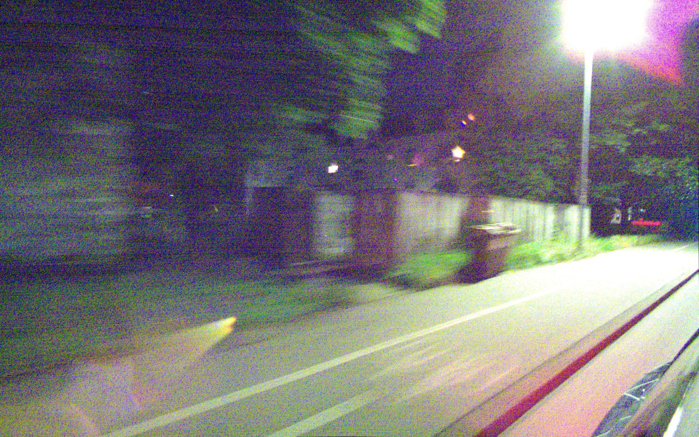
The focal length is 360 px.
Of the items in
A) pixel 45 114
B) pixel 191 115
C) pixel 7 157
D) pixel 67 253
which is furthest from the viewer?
pixel 67 253

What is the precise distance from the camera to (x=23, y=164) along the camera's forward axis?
310 inches

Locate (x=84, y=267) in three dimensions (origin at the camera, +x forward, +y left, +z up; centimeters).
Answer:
(781, 562, -110)

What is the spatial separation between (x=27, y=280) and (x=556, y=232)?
15.6 metres

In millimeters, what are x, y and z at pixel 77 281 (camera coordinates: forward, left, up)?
(6477, 4791, -1164)

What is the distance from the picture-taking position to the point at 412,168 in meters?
27.3

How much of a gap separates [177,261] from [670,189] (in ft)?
145

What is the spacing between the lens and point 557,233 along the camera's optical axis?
13728 mm

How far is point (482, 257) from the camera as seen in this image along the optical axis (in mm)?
7821

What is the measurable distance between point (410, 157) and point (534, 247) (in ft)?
58.1

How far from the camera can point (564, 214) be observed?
16.4 metres

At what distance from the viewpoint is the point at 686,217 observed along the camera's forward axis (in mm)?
33356

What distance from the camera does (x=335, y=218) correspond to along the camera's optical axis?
9883mm

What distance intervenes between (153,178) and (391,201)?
27.5ft

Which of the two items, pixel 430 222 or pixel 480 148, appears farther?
pixel 480 148

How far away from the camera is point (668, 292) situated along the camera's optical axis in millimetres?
6737

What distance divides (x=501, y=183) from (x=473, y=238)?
14.7 metres

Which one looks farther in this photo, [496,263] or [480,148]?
[480,148]

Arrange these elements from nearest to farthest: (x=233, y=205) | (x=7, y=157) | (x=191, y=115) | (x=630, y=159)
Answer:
(x=191, y=115) → (x=7, y=157) → (x=233, y=205) → (x=630, y=159)

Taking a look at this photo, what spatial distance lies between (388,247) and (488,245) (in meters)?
2.12

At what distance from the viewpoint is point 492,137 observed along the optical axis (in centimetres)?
2527

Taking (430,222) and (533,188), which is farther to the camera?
(533,188)

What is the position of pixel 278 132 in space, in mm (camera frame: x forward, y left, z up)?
(8793, 1610, 1926)
